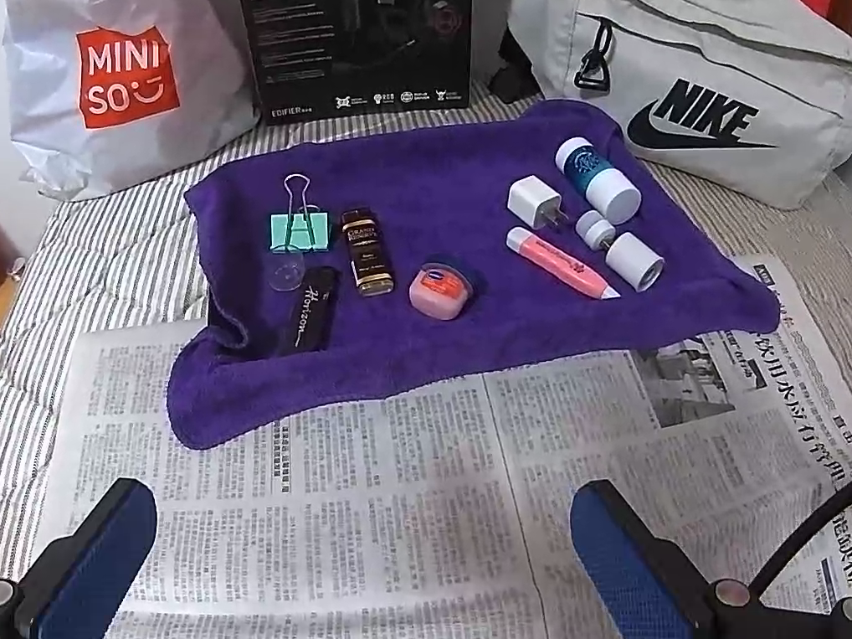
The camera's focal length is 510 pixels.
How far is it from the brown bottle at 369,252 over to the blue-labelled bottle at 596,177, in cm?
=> 18.2 cm.
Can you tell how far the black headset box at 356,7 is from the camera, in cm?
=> 39.2 cm.
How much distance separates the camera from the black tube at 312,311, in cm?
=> 31.2 cm.
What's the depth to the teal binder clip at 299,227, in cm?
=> 35.6 cm.
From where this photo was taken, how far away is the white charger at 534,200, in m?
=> 0.340 m.
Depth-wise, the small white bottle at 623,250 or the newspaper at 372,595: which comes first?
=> The newspaper.
